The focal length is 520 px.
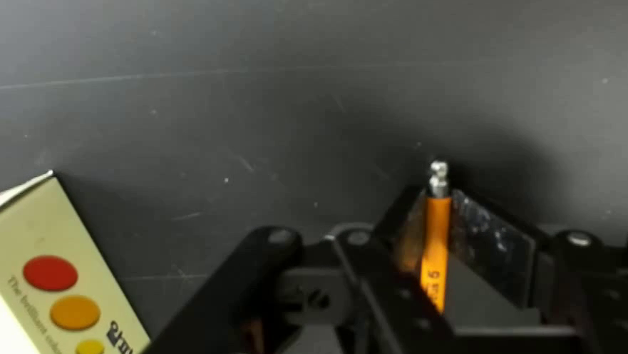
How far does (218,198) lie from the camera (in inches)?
6.73

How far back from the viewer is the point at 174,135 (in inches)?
6.46

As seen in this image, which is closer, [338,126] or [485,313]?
[485,313]

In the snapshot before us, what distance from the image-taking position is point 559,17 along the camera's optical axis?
143mm

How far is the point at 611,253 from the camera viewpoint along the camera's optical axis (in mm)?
117

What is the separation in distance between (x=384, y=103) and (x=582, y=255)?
70mm

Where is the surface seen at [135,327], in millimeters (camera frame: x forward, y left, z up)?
(185, 61, -51)

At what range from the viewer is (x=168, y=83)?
0.158 m

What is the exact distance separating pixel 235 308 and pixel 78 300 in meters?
0.082

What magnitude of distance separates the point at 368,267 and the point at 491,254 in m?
0.033

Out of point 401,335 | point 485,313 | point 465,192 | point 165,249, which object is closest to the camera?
point 401,335

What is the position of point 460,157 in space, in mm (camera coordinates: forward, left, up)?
(160, -46, 6)

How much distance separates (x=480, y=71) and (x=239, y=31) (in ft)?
0.234

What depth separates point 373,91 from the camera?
6.09 inches

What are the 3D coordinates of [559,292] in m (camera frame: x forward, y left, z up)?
(0.096, -0.046, -0.022)

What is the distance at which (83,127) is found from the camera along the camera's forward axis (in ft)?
0.542

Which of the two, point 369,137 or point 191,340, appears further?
point 369,137

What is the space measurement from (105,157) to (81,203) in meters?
0.019

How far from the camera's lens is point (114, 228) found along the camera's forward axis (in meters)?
0.177

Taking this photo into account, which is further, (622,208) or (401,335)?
(622,208)

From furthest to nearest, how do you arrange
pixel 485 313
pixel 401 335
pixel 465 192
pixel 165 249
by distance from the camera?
pixel 165 249 → pixel 465 192 → pixel 485 313 → pixel 401 335

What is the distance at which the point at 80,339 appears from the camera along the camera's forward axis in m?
0.157
